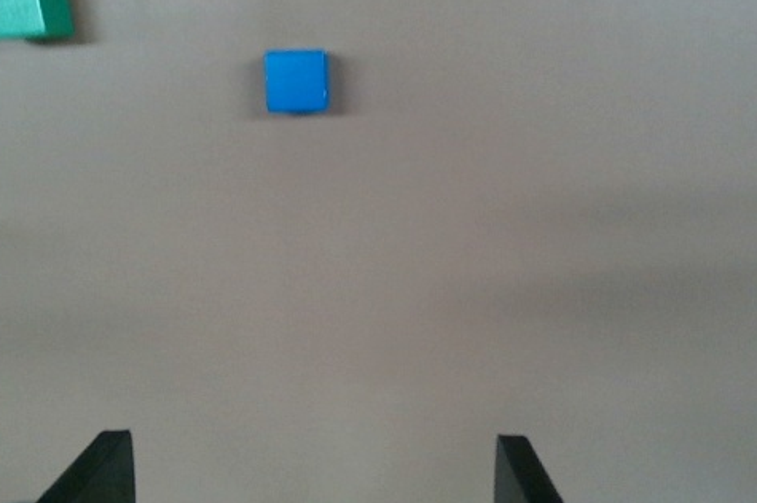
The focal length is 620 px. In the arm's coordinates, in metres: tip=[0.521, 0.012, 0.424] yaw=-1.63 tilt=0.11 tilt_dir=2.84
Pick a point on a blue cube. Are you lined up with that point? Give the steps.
Blue cube: pixel (297, 72)
Going straight down, the gripper lands at: (358, 188)
Gap right in the image ≈ -0.047 m
Gap up in the image ≈ 0.103 m
Image right, in the arm's axes = (cos(yaw), sin(yaw)) = (cos(-1.63), sin(-1.63)) = (-0.059, -0.998)
Image up, in the arm's axes = (-sin(yaw), cos(yaw)) = (0.998, -0.059)
Move = gap right · image right + gap up · image up = -0.047 · (-0.059, -0.998) + 0.103 · (0.998, -0.059) = (0.106, 0.041) m
Goal = tip + move = (0.521, 0.012) + (0.106, 0.041) = (0.627, 0.053) m
Length of the move = √(0.106² + 0.041²) = 0.114 m
Lined up (within 0.02 m)? 0.114 ≥ 0.02, so no
